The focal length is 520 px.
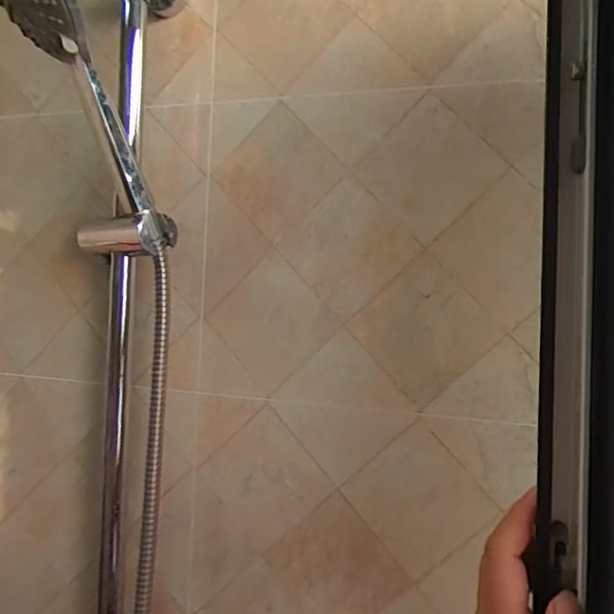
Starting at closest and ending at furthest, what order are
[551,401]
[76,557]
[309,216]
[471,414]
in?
[551,401]
[471,414]
[309,216]
[76,557]

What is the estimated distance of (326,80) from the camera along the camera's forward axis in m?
0.487

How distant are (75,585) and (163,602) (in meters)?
0.109

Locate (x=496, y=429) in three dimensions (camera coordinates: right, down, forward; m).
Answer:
(0.165, 0.106, 0.446)

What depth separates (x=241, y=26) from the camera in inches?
20.21

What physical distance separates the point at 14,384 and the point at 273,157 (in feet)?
1.309

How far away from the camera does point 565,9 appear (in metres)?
0.280

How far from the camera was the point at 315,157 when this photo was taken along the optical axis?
19.34 inches

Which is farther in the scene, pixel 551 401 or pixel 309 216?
pixel 309 216

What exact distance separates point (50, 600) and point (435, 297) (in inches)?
20.97

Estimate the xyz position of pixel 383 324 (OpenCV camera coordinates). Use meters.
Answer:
(0.071, 0.016, 0.474)

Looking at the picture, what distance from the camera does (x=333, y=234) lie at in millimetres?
488

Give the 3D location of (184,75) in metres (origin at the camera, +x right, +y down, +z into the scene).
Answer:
(-0.128, -0.244, 0.540)

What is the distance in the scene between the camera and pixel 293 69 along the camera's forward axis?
497 mm

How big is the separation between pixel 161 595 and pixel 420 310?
15.31 inches

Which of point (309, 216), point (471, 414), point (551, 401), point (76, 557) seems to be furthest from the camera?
point (76, 557)

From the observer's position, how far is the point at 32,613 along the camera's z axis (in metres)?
0.615

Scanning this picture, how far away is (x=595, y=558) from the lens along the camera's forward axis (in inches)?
10.03

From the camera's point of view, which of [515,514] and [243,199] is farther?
[243,199]

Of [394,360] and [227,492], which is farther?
[227,492]

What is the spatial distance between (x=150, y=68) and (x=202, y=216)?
6.22 inches

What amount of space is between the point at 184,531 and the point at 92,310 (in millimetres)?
252

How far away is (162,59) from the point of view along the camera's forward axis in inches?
20.81
